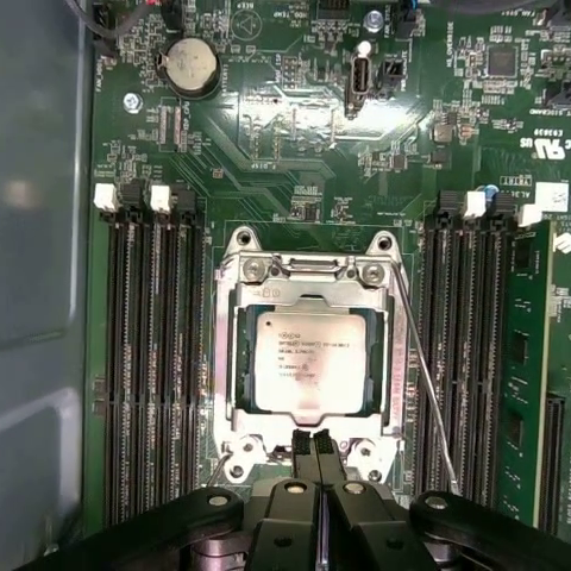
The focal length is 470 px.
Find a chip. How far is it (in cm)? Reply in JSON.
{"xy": [501, 56], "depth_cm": 18.8}
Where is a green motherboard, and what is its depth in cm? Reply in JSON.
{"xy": [541, 312], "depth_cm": 16.0}
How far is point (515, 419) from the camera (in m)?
0.176
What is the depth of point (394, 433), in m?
0.191
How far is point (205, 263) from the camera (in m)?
0.190
